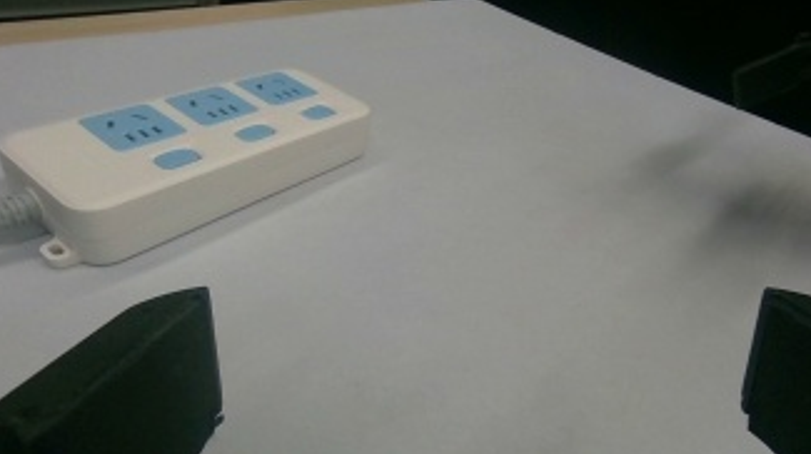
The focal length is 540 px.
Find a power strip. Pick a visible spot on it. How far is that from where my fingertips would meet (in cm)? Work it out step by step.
Where the fingertips would meet: pixel (477, 305), depth ≈ 11.4 cm
Power strip: pixel (135, 170), depth ≈ 22.1 cm
Forward = object depth - fingertip depth = 22.1 - 11.4 = 10.7 cm
Right of the fingertips ≈ -13.1 cm
Down from the fingertips ≈ -4.8 cm
Straight-line distance = sqrt(forward^2 + right^2 + down^2) = sqrt(10.7^2 + (-13.1)^2 + (-4.8)^2) = 17.6 cm
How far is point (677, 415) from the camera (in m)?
0.220
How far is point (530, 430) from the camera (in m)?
0.199
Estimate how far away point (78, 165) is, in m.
0.217
